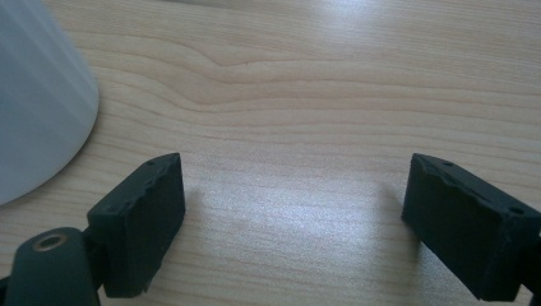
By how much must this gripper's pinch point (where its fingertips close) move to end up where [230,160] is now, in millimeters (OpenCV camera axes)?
(-26, -3, 5)

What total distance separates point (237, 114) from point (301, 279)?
0.244 ft

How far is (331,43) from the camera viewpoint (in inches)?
5.85

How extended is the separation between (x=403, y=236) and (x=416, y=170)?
3.3 cm

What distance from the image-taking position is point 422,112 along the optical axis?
129 millimetres

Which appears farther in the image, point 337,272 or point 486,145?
point 486,145

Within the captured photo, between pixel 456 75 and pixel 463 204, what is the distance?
0.101 metres

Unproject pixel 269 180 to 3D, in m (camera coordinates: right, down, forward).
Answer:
(0.000, 0.011, 0.113)

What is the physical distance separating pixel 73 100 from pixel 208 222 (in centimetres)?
7.0

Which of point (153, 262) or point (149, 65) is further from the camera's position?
point (149, 65)

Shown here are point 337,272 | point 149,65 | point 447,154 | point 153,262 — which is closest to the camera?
point 153,262

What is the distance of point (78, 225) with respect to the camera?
0.104 meters

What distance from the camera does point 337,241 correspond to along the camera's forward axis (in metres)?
0.102

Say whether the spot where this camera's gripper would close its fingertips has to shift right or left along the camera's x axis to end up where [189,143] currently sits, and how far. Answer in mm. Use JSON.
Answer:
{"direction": "left", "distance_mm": 44}

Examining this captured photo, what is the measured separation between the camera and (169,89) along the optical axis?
0.440 ft

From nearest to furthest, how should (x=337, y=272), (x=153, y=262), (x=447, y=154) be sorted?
(x=153, y=262) → (x=337, y=272) → (x=447, y=154)

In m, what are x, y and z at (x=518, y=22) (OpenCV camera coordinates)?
(0.141, -0.074, 0.157)

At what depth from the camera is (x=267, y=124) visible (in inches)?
4.94

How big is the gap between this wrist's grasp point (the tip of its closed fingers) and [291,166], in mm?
4

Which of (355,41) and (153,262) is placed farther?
(355,41)

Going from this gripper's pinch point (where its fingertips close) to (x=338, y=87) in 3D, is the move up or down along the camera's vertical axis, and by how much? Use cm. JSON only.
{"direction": "up", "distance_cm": 3.8}

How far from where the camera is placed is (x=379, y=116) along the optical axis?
0.128 metres

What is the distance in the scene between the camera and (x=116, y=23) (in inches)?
6.10

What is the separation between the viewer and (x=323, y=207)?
0.108 meters

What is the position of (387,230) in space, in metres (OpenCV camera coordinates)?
(0.044, 0.029, 0.104)

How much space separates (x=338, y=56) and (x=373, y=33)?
0.089 feet

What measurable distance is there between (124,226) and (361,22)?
156mm
